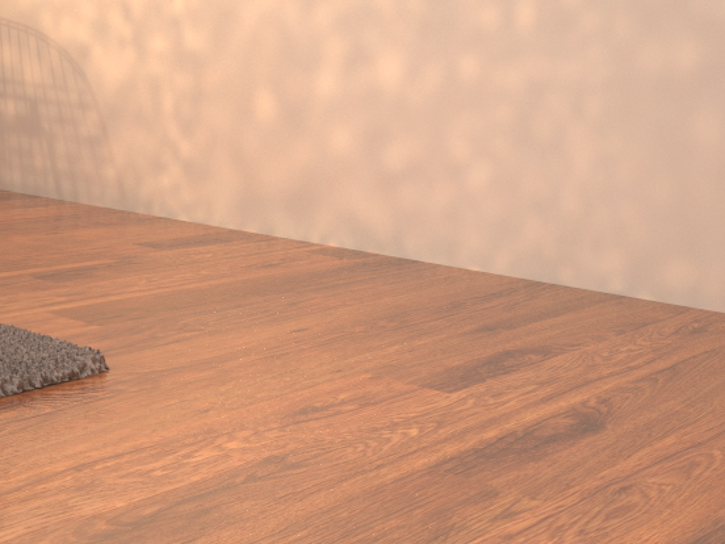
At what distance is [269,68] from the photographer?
92.4 inches

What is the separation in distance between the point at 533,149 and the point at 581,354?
0.58m

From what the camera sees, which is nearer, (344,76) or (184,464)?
(184,464)

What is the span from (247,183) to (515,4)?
70 cm

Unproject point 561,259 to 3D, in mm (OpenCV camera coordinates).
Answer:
(339, -21, 1987)

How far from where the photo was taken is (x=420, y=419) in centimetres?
119

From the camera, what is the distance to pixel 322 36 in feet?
7.40

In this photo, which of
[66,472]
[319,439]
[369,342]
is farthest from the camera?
[369,342]

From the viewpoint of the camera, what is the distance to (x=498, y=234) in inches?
81.1

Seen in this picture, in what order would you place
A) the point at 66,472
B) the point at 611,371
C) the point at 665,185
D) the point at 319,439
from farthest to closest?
the point at 665,185, the point at 611,371, the point at 319,439, the point at 66,472

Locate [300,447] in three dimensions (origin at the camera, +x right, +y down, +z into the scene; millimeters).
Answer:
(-59, 165, 1090)

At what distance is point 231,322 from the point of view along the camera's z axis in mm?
1601

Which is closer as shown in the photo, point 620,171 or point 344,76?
point 620,171

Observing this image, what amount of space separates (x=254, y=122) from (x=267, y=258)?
377mm

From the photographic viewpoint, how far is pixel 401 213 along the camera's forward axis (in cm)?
219

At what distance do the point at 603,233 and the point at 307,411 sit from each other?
0.88 metres

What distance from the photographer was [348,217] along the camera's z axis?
7.43 ft

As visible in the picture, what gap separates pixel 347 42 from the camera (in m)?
2.22

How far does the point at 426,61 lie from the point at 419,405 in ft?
3.32

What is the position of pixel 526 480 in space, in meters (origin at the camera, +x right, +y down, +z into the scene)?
(0.15, 0.19, 1.02)

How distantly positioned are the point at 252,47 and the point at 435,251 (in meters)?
0.57

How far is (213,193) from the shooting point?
2.49 meters

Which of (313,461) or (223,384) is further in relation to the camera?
(223,384)
